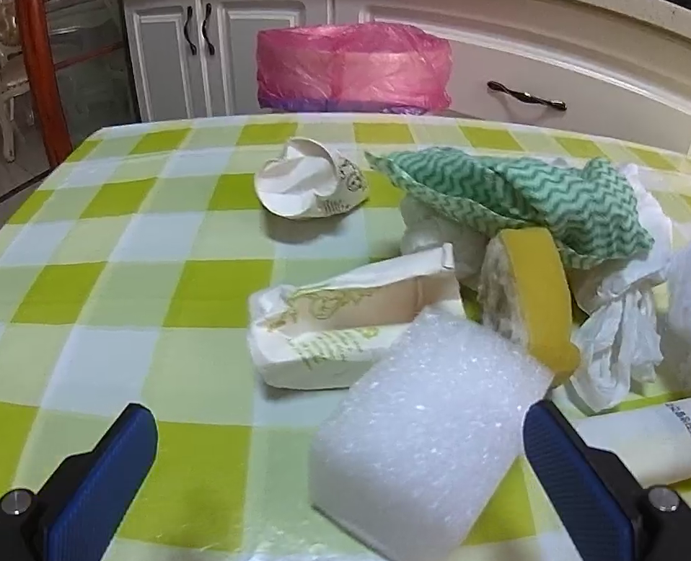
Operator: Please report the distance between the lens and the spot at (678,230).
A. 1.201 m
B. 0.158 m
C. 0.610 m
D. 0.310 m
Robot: D. 0.310 m
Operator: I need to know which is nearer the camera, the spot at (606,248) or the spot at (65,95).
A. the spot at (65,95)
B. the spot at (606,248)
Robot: B. the spot at (606,248)
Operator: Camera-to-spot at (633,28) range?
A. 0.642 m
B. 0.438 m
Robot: B. 0.438 m
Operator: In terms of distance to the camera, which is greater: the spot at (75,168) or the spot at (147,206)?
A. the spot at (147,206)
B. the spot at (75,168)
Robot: B. the spot at (75,168)
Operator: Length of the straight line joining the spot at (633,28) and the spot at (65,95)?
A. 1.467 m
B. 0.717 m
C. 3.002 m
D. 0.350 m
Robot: A. 1.467 m
